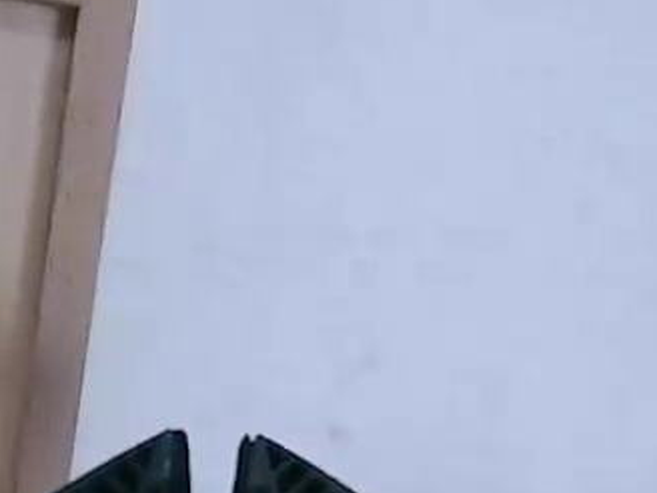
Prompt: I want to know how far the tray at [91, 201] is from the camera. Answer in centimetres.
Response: 16.6

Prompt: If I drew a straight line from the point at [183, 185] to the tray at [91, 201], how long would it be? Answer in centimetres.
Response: 1.8

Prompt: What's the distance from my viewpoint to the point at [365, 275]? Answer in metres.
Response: 0.180

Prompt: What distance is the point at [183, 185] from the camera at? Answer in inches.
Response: 6.7

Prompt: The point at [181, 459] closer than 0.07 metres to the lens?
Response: no

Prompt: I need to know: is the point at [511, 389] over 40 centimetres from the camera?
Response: no

